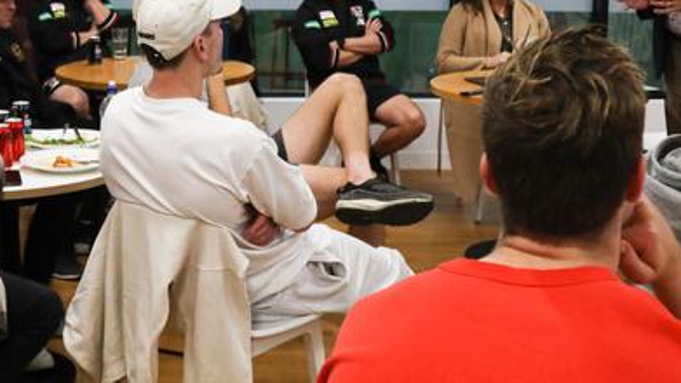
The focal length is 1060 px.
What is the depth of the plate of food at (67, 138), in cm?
348.2
